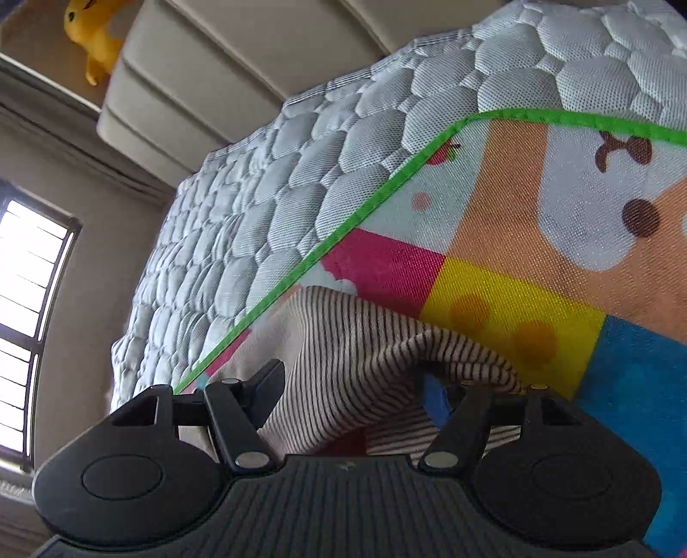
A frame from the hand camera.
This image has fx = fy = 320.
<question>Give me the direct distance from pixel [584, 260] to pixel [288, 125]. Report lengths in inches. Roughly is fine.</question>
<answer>Around 15 in</answer>
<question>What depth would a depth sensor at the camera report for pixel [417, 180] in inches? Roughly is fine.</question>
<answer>Around 8 in</answer>
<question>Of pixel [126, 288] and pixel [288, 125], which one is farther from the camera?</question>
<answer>Pixel [126, 288]</answer>
